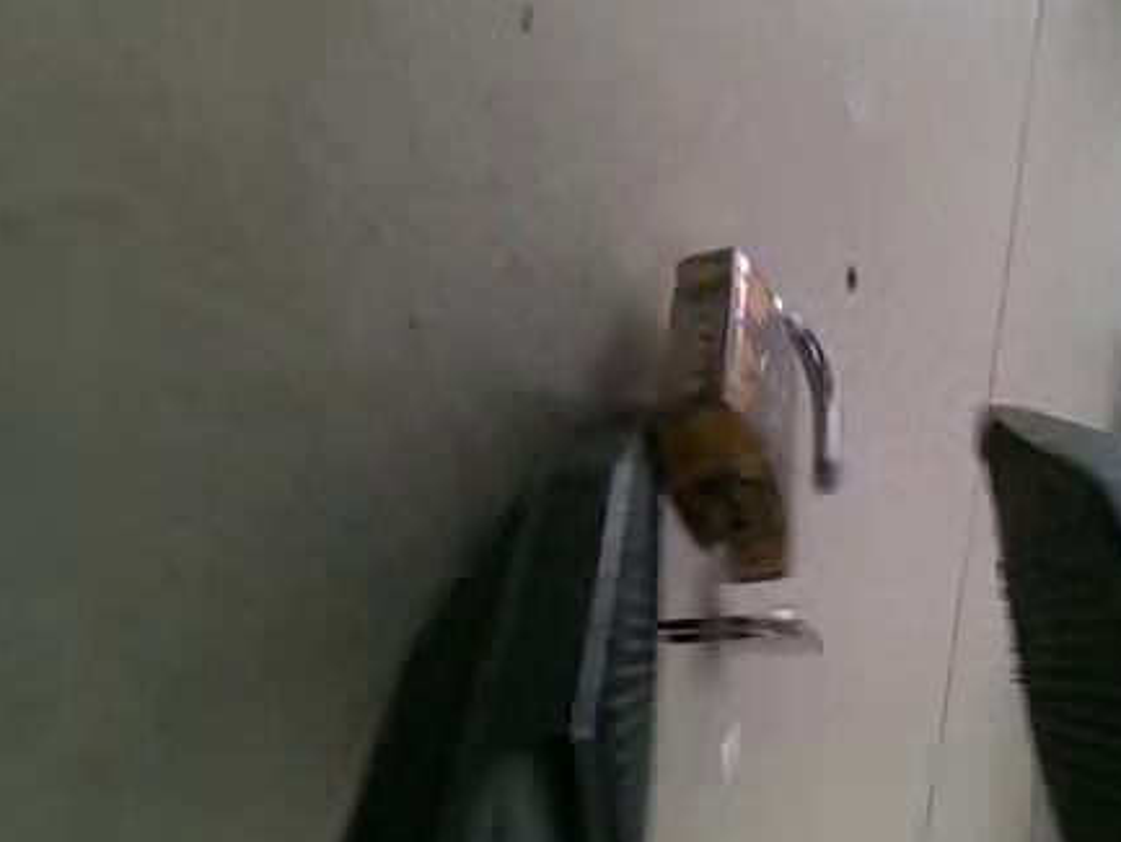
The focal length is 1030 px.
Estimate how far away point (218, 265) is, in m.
0.07
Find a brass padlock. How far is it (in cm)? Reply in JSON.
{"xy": [741, 345], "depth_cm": 10.1}
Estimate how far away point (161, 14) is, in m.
0.07
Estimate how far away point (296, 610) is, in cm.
7.2
